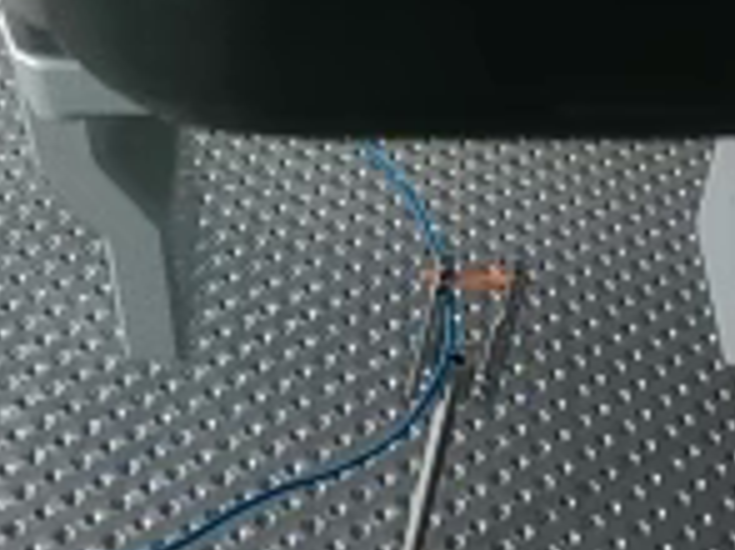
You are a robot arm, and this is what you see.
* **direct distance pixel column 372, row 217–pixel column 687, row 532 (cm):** 23.9
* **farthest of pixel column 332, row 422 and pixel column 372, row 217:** pixel column 372, row 217
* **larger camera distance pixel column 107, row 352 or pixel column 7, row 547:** pixel column 107, row 352
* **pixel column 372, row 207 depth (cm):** 80.4
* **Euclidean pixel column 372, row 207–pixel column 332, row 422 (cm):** 16.3
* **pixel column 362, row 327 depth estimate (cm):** 72.9
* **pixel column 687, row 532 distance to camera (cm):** 65.8
